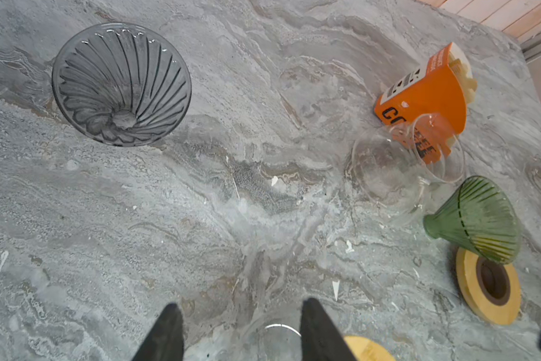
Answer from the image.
- If the robot picked up the green ribbed cone, which way would it have to carry it in the image to reach the orange box at <438, 87>, down or up?
- up
- Is the gripper positioned left of the green ribbed cone?
- yes
- Which side of the orange box at <438, 87> are the gripper jaws on in the image, right or left?
- left
